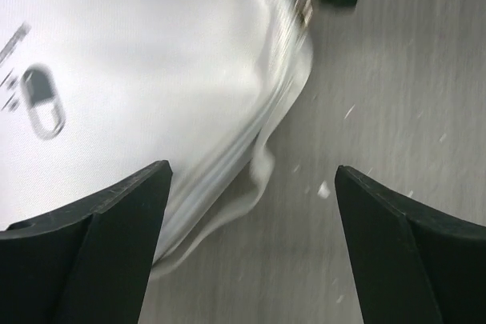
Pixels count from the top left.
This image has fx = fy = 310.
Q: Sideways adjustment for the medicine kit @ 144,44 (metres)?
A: 0.061 to the left
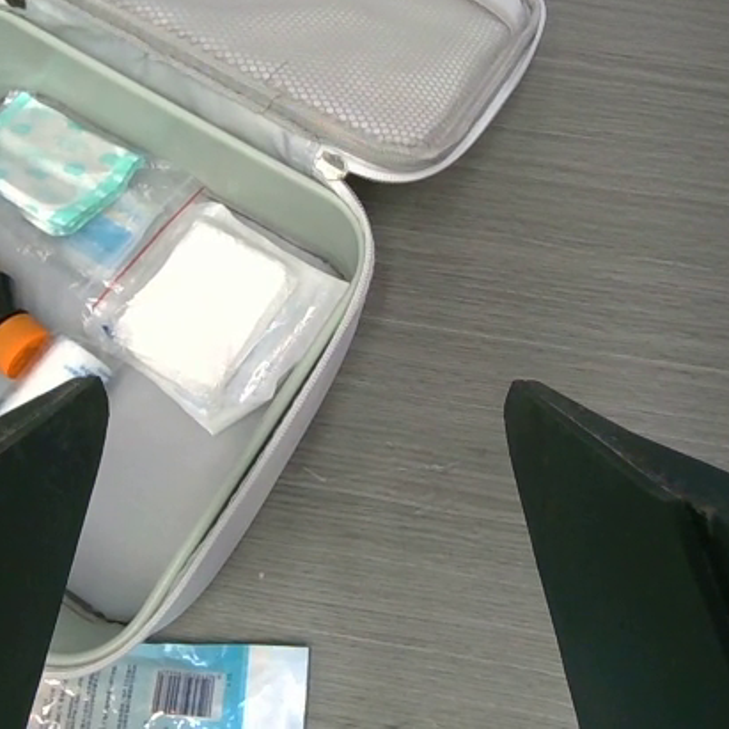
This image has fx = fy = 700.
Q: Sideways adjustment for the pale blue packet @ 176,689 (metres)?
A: 0.058 to the left
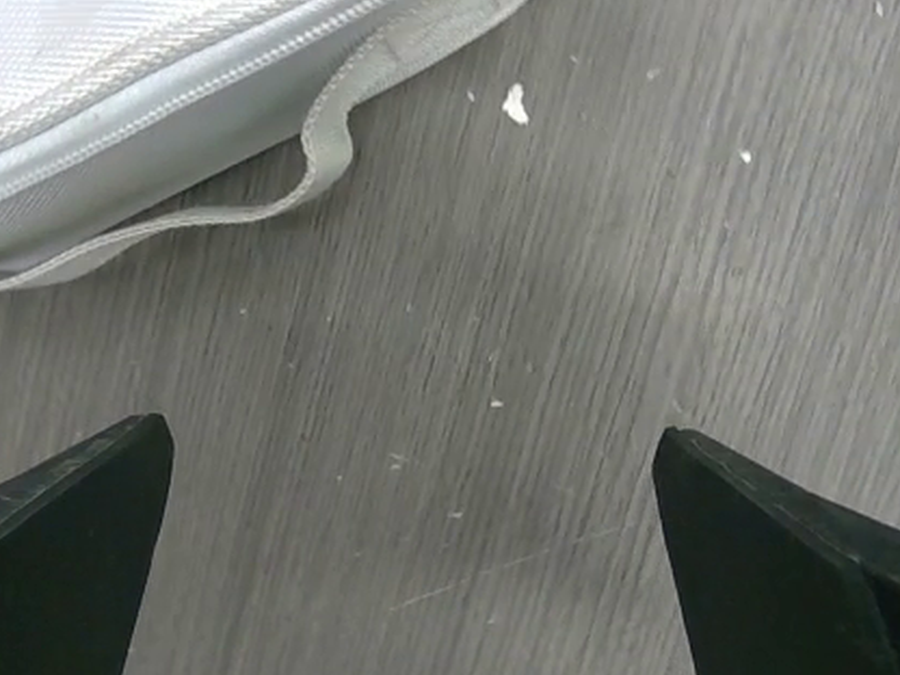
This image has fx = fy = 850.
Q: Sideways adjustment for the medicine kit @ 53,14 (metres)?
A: 0.064 to the left
